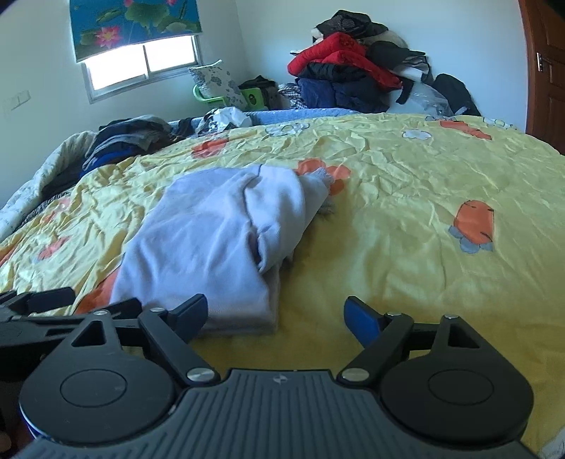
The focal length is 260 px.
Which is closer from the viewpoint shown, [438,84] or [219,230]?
[219,230]

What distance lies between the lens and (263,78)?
2347mm

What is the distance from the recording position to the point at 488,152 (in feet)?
1.097

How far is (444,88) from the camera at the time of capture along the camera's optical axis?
1.312 m

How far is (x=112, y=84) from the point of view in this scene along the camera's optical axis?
155.6 cm

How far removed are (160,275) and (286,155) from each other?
30.1cm

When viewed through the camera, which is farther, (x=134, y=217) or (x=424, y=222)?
(x=134, y=217)

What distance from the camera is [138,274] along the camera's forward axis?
0.653 feet

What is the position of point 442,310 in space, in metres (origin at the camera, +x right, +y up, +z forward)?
(0.108, -0.049, 0.144)

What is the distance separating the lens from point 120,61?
152.3 centimetres

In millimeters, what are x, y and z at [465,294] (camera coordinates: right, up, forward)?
(131, -42, 147)

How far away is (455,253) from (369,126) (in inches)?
16.17

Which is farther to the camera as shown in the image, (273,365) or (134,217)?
(134,217)

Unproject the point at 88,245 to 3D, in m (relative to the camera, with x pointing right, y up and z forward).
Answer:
(-0.269, -0.014, 0.303)

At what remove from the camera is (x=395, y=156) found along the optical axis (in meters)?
0.357

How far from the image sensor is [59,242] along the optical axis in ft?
1.071

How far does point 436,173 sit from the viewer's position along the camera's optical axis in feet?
0.974

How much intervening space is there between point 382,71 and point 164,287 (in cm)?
161.3

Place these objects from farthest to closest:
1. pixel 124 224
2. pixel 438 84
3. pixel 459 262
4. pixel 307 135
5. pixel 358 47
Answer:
pixel 438 84 > pixel 358 47 > pixel 307 135 > pixel 124 224 > pixel 459 262

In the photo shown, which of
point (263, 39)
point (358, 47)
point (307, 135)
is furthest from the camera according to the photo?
point (263, 39)

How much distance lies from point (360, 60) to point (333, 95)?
0.279 m

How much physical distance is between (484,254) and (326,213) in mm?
157

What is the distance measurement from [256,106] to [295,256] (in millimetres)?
2271
